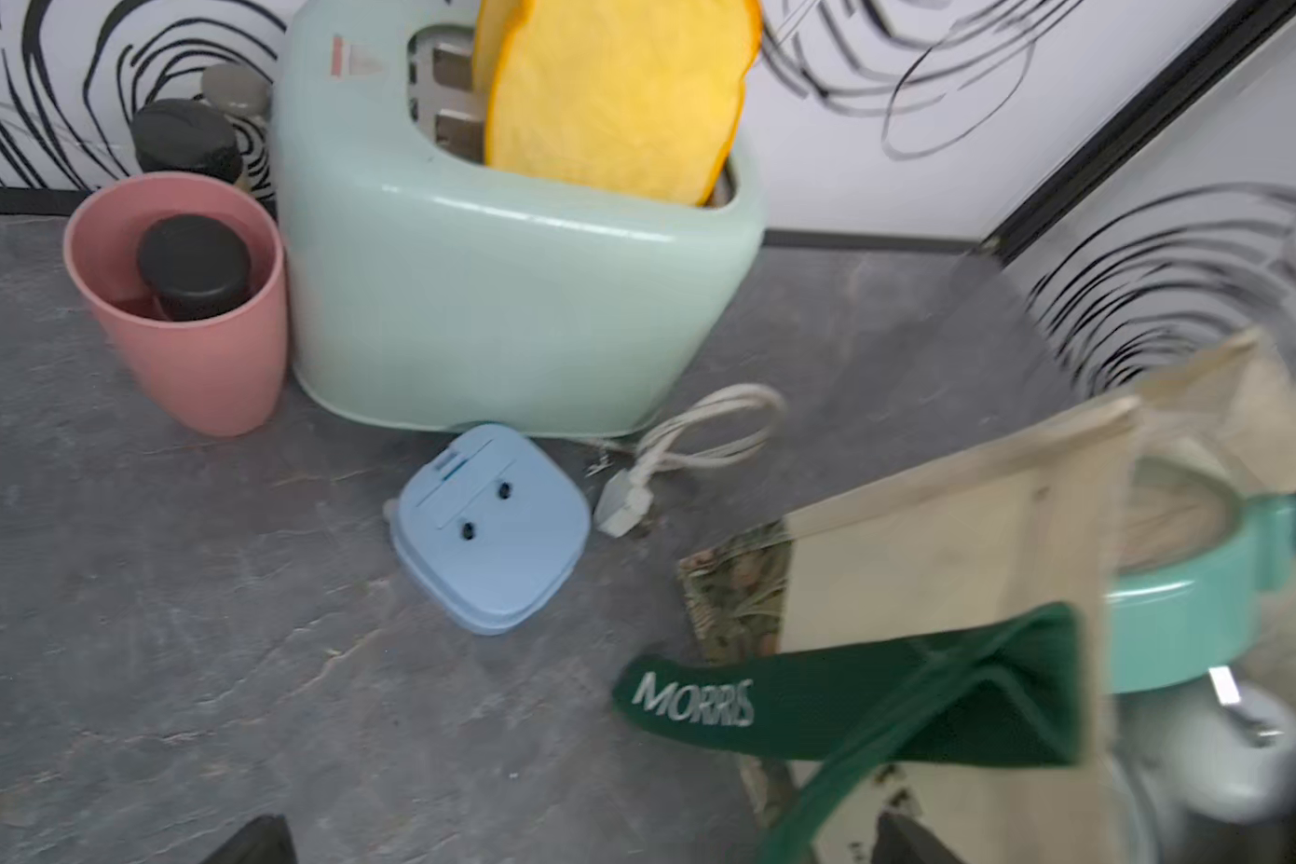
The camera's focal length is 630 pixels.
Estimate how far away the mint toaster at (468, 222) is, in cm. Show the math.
Actual size: about 20.6 cm
Opposite edges: (277, 191), (747, 269)
Size in the image = sqrt((747 - 277)^2 + (269 - 191)^2) = 476 px
Depth = focal length * actual size / size in the image = 630 * 20.6 / 476 = 27.3 cm
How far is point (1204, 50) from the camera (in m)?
0.535
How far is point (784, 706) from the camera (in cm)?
24.1
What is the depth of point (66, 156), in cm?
38.0
